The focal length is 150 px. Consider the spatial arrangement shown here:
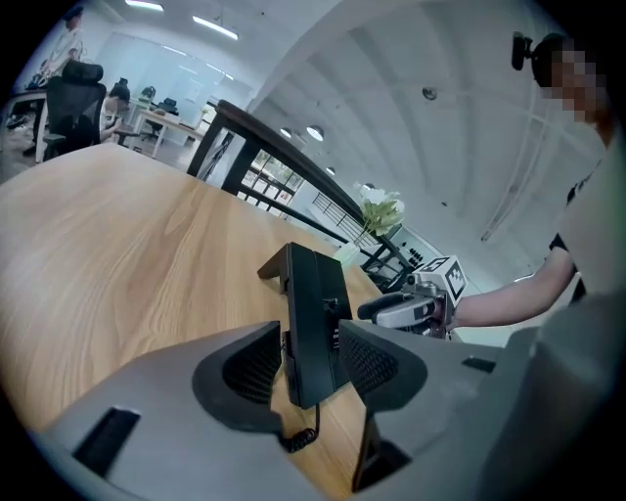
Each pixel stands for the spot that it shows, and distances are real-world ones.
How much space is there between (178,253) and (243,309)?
123 mm

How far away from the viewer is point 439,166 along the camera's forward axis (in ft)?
8.894

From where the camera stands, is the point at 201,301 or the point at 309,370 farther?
the point at 201,301

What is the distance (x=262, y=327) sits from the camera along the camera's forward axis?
0.296 ft

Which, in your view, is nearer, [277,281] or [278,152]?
[277,281]

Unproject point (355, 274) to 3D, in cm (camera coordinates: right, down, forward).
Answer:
(19.8, 10.4, 65.0)

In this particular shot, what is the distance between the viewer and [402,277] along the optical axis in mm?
1861

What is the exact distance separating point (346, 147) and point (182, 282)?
19.119 feet

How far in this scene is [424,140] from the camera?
2423mm

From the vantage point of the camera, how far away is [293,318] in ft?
0.478

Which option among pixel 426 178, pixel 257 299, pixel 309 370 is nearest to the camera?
pixel 309 370

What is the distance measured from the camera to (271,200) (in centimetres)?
61.0

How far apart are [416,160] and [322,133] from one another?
2.620 m

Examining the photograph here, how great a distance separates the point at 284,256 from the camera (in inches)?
7.29

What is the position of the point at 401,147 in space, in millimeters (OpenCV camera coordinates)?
(2384, -2780, 3094)

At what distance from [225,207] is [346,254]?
35.2 centimetres

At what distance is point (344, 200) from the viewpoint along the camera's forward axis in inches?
29.11
